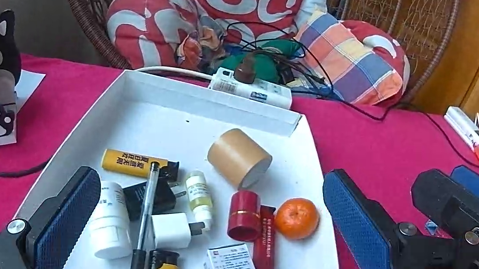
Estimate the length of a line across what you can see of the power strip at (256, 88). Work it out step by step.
Actual size ≈ 12.8 cm
Opposite edges: (211, 76), (291, 98)
Apparent size = √((291 − 211)² + (98 − 76)²) = 83 px
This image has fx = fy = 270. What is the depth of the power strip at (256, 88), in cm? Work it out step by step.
Distance from the camera = focal length × actual size / apparent size = 270 × 12.8 / 83 = 41.6 cm
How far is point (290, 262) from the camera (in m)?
0.21
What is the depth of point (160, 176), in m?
0.25
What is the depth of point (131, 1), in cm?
45.6
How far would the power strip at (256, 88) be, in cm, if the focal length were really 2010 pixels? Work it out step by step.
Distance from the camera = focal length × actual size / apparent size = 2010 × 12.8 / 83 = 310.0 cm
